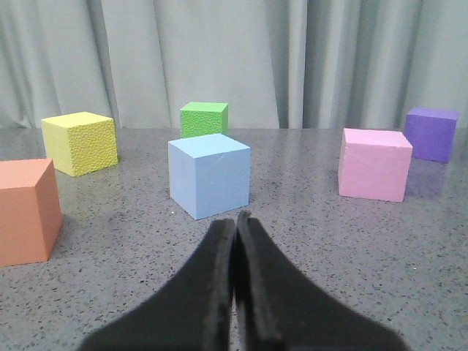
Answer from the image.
**Question:** check: width of the blue block < 17 centimetres? Yes or no?
**Answer:** Yes

**Question:** check: width of the yellow cube seen at (80, 142) < 10 centimetres? Yes or no?
**Answer:** Yes

**Question:** As seen in the photo, which lies farther from the camera: the blue block or the green cube seen at (202, 118)?
**Answer:** green cube

**Question:** Tell me how far into the scene the orange cube seen at (30, 206) sits, measured from the camera. Use centimeters. Digits only.
**Answer:** 25.3

